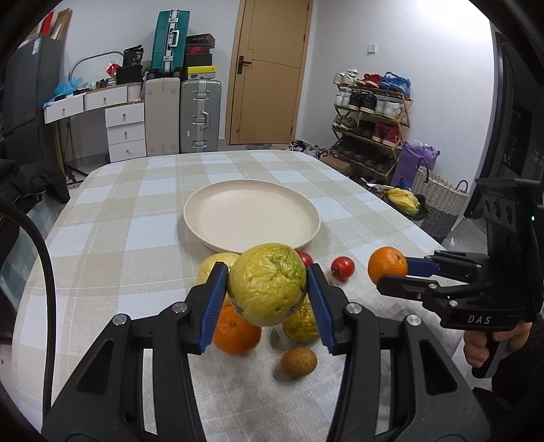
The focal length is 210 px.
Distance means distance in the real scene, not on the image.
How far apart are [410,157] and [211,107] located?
6.320 feet

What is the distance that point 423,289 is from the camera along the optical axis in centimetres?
11.0

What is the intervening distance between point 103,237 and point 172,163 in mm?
364

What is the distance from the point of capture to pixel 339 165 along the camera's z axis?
1979mm

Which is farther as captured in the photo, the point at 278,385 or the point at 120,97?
the point at 120,97

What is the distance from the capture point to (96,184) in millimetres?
426

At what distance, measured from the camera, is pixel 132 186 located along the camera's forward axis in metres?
0.44

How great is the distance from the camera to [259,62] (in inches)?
91.14

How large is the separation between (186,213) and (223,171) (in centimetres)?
27.0

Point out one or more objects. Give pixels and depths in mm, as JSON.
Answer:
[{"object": "plate", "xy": [252, 207], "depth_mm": 410}]

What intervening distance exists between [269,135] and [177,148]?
4.983ft

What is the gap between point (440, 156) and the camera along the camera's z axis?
4.207ft

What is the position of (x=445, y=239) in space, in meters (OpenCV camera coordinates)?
(1.348, 0.199, 1.133)

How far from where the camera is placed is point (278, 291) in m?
0.10

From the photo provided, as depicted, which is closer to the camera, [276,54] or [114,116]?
[114,116]

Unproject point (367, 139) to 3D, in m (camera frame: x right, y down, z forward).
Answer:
(0.954, -0.700, 1.733)

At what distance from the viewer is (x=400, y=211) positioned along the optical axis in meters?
0.92

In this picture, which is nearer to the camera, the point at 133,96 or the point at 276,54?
the point at 133,96
